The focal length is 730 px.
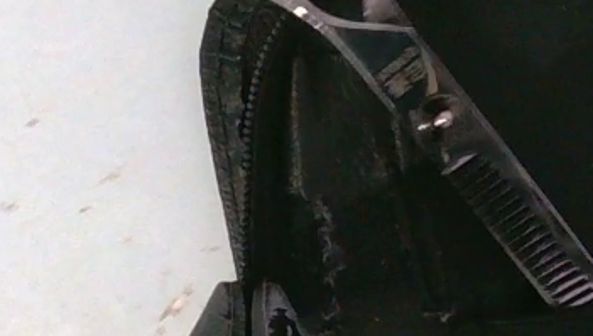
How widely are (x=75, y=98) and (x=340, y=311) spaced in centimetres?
7.3

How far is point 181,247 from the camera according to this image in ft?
0.510

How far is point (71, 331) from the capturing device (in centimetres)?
15.8

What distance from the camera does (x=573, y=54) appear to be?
0.477 feet

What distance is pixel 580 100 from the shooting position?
146 millimetres

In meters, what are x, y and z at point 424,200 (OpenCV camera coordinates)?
(0.025, 0.007, 0.147)

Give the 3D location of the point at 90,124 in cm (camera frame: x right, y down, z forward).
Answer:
(-4.5, -0.9, 15.6)

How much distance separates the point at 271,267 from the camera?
0.489 ft

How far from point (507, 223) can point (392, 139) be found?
27 mm

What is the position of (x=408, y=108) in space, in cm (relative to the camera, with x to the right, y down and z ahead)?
(2.0, -1.1, 13.6)

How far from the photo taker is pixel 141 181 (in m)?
0.155

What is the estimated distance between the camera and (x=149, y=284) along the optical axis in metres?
0.156

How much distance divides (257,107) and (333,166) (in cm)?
1.9

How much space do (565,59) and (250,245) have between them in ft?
0.235

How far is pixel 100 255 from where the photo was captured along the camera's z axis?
157 millimetres

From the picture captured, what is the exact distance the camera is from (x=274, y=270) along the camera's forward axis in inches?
5.87

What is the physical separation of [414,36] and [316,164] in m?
0.032
